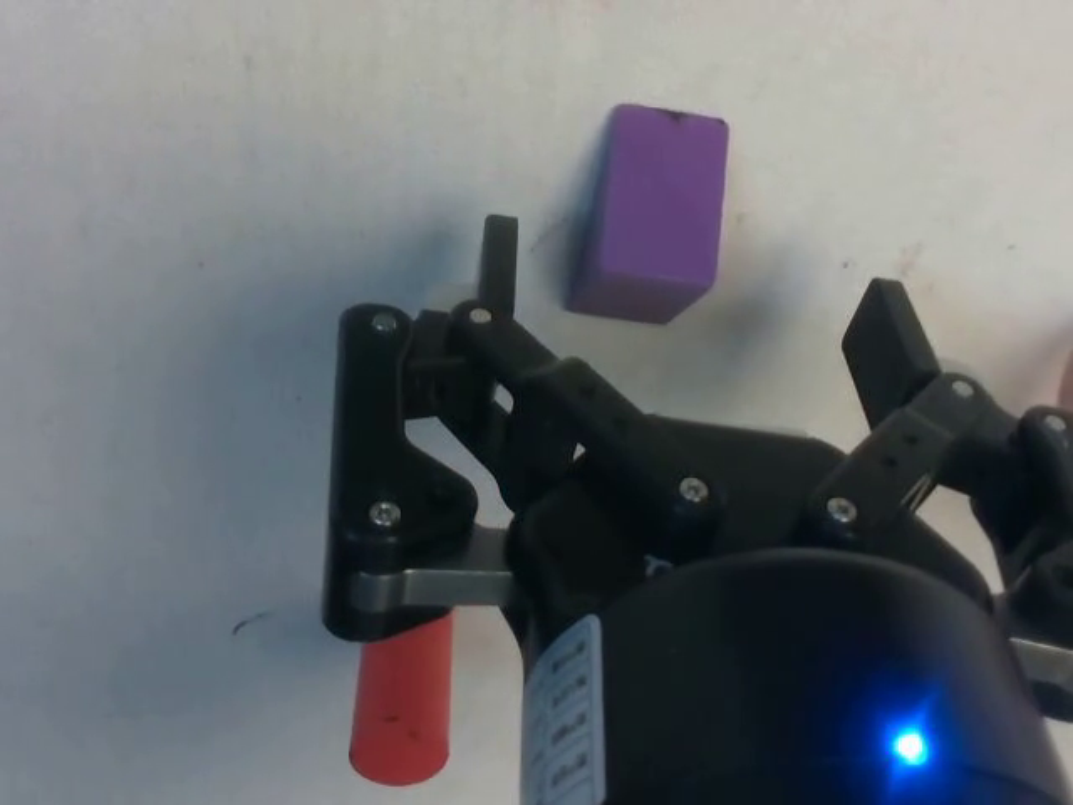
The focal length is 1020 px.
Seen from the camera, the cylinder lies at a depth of 29.2cm.
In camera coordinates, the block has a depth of 24.0cm.
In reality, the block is 3.2cm wide.
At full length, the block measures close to 5.6cm.
